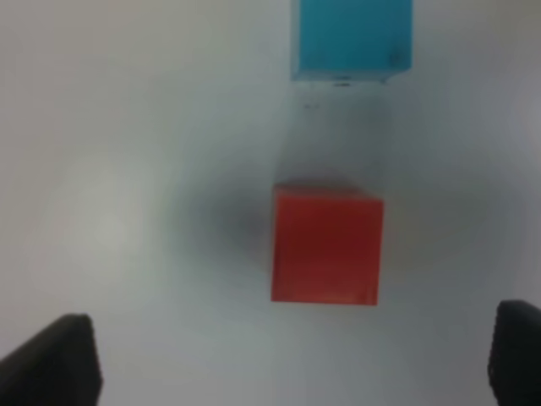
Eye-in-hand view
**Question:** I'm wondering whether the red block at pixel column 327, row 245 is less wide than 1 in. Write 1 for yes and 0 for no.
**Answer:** 0

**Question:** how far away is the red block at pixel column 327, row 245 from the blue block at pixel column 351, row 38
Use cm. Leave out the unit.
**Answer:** 7.0

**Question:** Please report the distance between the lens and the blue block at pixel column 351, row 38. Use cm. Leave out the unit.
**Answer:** 17.1

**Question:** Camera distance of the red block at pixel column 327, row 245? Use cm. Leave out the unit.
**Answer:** 17.8

